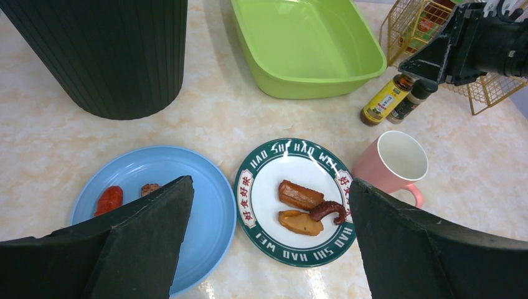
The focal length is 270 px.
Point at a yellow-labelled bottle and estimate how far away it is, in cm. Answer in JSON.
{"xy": [393, 93], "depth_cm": 46.5}
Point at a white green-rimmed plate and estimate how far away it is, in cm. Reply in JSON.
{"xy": [290, 159], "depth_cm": 44.7}
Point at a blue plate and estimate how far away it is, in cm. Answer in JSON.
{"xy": [152, 164], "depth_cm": 38.5}
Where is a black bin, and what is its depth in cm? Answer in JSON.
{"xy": [107, 43], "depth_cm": 28.8}
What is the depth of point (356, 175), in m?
0.44
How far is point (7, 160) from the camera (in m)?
0.35
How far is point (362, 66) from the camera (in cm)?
56.8
